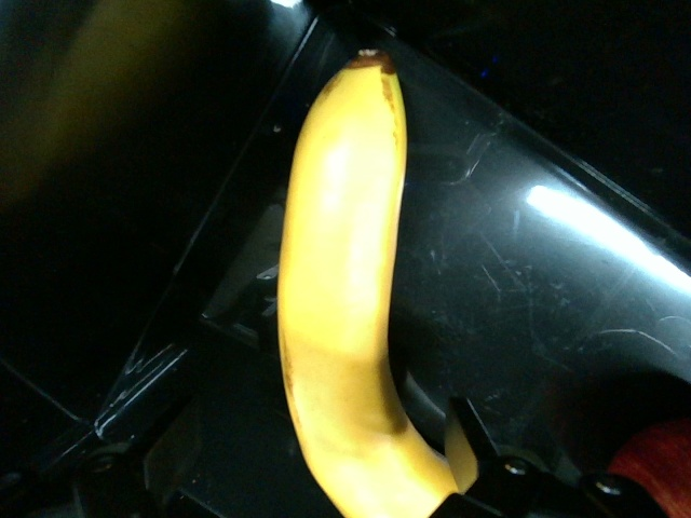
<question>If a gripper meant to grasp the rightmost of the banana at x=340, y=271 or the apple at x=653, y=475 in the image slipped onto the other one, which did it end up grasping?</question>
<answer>The banana.</answer>
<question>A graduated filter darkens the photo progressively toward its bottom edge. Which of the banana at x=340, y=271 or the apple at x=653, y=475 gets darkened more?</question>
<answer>The apple.</answer>
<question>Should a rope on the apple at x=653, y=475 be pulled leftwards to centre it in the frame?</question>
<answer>Yes.</answer>
